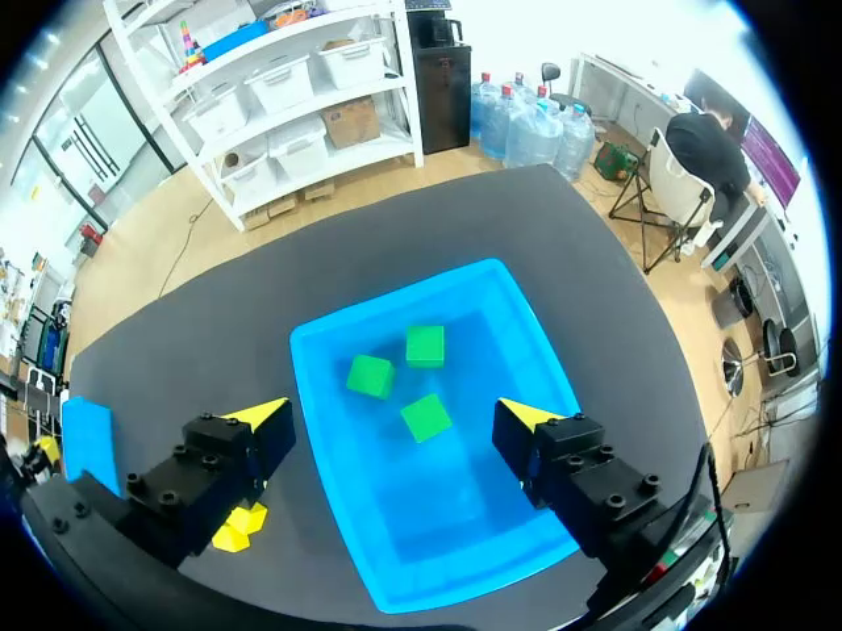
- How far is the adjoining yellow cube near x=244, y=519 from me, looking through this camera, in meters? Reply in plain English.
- In this image, the depth of the adjoining yellow cube near x=244, y=519 is roughly 0.164 m.
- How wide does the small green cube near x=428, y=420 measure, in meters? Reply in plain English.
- The small green cube near x=428, y=420 has a width of 0.029 m.
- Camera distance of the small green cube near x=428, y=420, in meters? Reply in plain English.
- The small green cube near x=428, y=420 sits 0.190 m from the camera.
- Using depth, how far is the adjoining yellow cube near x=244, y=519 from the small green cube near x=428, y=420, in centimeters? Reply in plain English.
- As the crow flies, the adjoining yellow cube near x=244, y=519 to the small green cube near x=428, y=420 is 19.9 cm.
